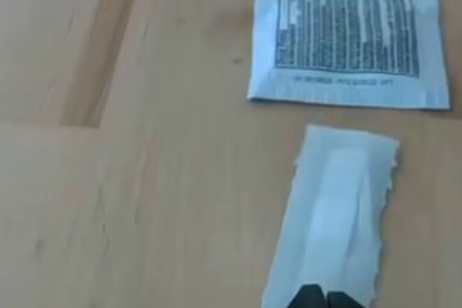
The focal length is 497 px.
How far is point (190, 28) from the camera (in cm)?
14.6
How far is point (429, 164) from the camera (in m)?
0.129
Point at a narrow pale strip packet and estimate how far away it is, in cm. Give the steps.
Pixel: (331, 229)
Opposite edges: (280, 230), (380, 257)
Apparent size = sqrt((380 - 280)**2 + (257 - 230)**2) = 104 px
Physical size ~ 2.5 cm
Distance from the camera = focal length * physical size / apparent size = 497 * 2.5 / 104 = 11.9 cm
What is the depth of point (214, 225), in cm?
11.9
